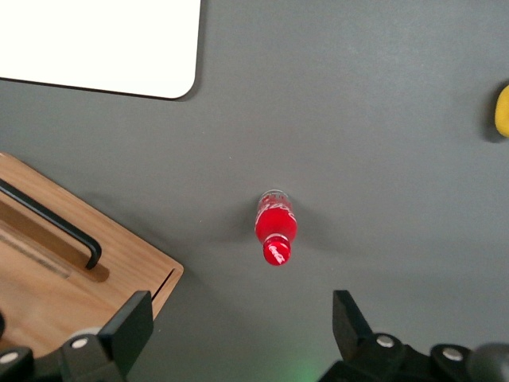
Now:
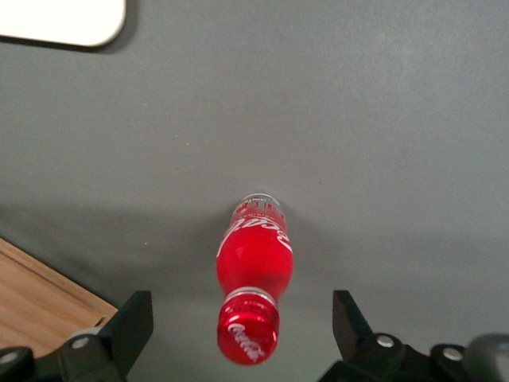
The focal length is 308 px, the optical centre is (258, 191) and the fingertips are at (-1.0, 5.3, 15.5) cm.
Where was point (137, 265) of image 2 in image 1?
[194, 235]
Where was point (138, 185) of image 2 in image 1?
[197, 183]
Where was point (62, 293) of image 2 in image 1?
[149, 251]
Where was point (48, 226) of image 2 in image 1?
[137, 209]
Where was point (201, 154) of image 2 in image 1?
[239, 165]
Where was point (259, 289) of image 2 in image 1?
[281, 235]
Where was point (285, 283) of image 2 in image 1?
[293, 236]
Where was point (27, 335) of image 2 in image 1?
[143, 273]
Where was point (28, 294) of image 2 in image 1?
[132, 250]
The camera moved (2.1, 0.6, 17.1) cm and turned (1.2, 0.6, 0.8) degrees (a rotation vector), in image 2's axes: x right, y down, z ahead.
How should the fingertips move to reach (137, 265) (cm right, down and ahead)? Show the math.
In image 1: (194, 235)
Lens distortion: small
Corrected for the turn = (194, 235) rotated by (-1.2, -0.6, -0.8) degrees = (191, 243)
Shift in x = 191 - 137 = 54 px
Pixels from centre = 191 - 258 = -67 px
Depth = (focal length × move right - pixels from centre × move ahead) / shift = (308 × 2.1 - (-67) × 17.1) / 54 = (646.8 - (-1145.7)) / 54 = 1792.5 / 54 = 33.2 cm
Right of the camera ≈ -13.2 cm
Down from the camera ≈ 8.1 cm
Offset = (right, down, depth) - fingertips = (-13.2, 8.1, 33.2) - (-1.0, 5.3, 15.5) = (-12.2, 2.8, 17.7) cm
Would closing now pinch that exact spot? no
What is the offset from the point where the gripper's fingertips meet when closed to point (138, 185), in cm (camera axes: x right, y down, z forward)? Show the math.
In image 1: (197, 183)
Lens distortion: small
Corrected for the turn = (197, 183) rotated by (-1.2, -0.6, -0.8) degrees = (194, 190)
Shift in x = 194 - 138 = 56 px
Pixels from centre = 194 - 258 = -64 px
Depth = (focal length × move right - pixels from centre × move ahead) / shift = (308 × 2.1 - (-64) × 17.1) / 56 = (646.8 - (-1094.4)) / 56 = 1741.2 / 56 = 31.1 cm
Right of the camera = (x - centre x) × depth / focal length = (138 - 258) × 31.1 / 308 = -12.1 cm
Down from the camera = (y - centre y) × depth / focal length = (185 - 191) × 31.1 / 308 = -0.6 cm
Offset = (right, down, depth) - fingertips = (-12.1, -0.6, 31.1) - (-1.0, 5.3, 15.5) = (-11.1, -5.9, 15.6) cm
Would closing now pinch that exact spot? no
